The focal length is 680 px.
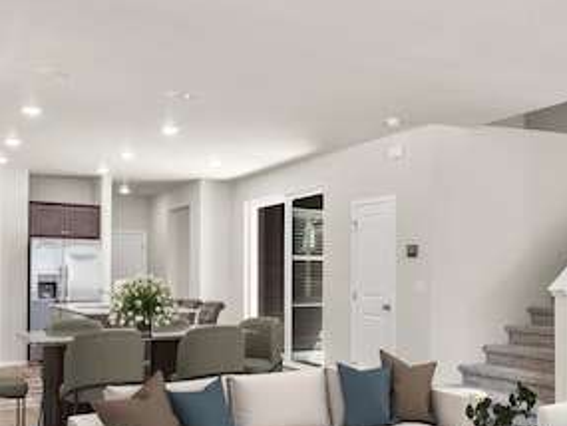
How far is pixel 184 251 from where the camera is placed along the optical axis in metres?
11.9

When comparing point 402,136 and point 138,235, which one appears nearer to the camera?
point 402,136

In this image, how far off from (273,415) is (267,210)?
653 centimetres

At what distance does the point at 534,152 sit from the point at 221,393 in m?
4.50

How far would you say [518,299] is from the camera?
642cm

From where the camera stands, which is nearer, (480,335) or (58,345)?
(58,345)

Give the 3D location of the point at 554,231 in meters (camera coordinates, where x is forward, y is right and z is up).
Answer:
(6.57, 2.75, -0.18)

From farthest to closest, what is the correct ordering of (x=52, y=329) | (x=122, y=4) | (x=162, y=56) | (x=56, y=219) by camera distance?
(x=56, y=219) > (x=52, y=329) > (x=162, y=56) > (x=122, y=4)

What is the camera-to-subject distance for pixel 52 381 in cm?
508

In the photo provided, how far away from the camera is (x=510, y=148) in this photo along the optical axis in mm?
6455

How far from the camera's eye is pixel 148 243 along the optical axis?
42.7ft

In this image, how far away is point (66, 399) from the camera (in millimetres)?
4654

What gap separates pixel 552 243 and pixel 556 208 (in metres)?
0.37

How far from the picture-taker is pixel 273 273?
964 centimetres

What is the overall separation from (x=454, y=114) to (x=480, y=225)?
3.62ft

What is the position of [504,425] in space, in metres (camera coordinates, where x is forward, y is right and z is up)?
(2.11, 0.73, -0.70)

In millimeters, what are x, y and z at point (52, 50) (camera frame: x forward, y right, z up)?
(4793, -1421, 1011)

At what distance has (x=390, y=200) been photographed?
268 inches

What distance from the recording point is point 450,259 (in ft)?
20.2

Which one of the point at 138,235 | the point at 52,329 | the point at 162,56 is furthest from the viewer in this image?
the point at 138,235

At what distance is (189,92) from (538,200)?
3438mm

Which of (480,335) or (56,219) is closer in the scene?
(480,335)

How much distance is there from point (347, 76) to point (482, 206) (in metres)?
2.12
